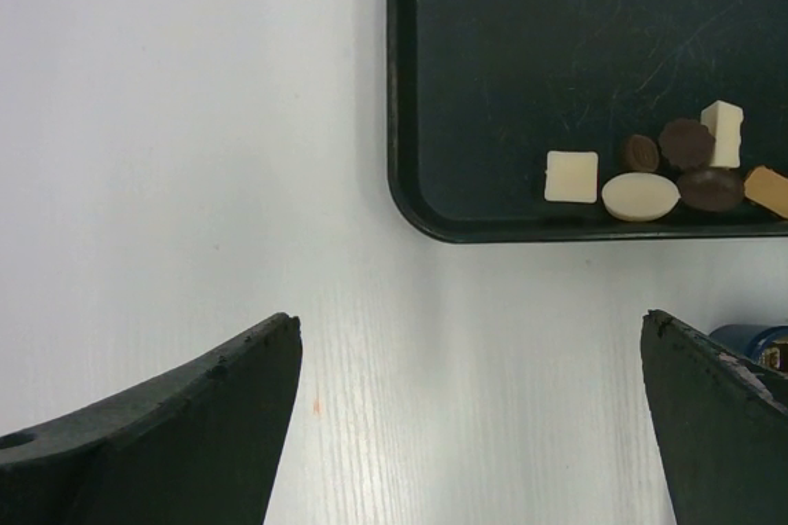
range to the black tray	13 inches.
lens-to-chocolate distance	12 inches.
